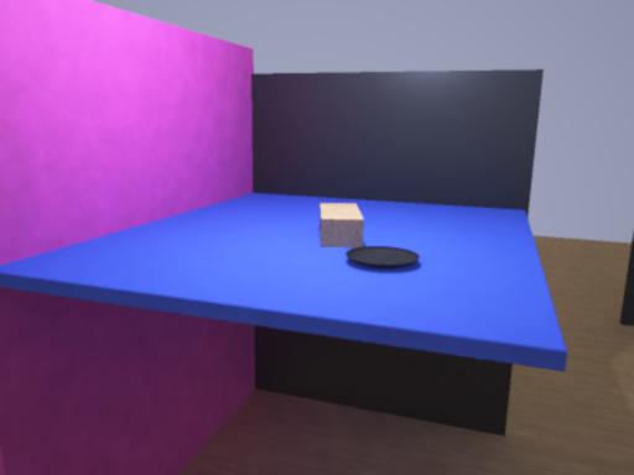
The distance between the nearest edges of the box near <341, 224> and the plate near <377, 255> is 0.052 m.
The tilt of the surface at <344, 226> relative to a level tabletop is 90°.
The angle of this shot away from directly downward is 77°.
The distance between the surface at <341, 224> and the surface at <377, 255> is 0.122 m.
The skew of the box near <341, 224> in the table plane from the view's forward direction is 1°.
